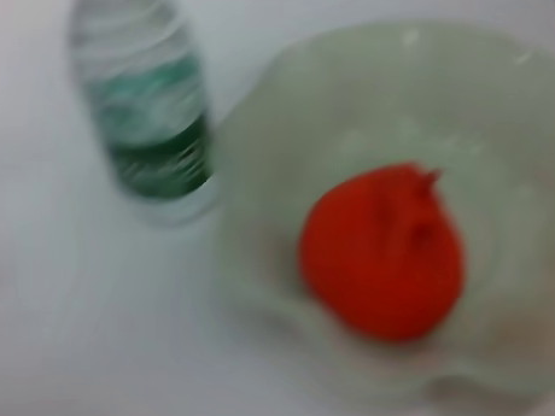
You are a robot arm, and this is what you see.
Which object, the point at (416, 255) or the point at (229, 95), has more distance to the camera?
point at (229, 95)

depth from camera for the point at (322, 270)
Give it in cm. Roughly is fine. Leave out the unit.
35

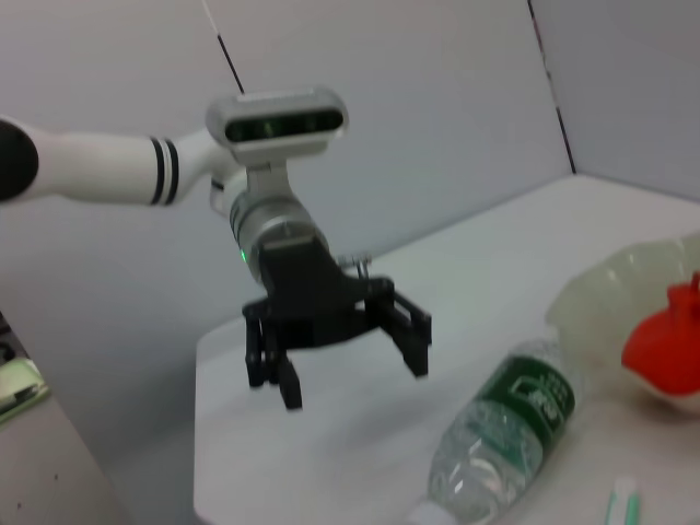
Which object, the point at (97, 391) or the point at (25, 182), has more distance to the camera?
point at (97, 391)

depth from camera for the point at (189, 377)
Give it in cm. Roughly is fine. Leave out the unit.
94

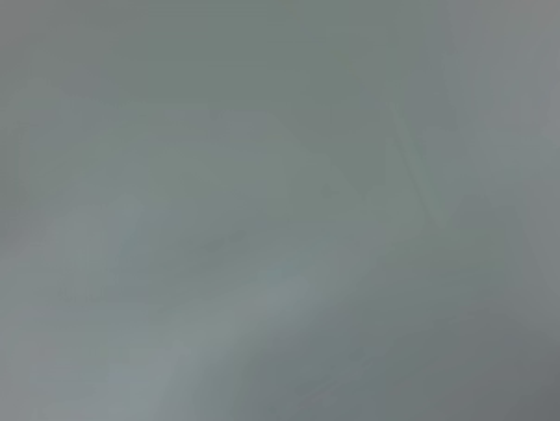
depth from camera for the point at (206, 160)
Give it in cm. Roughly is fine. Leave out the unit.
21

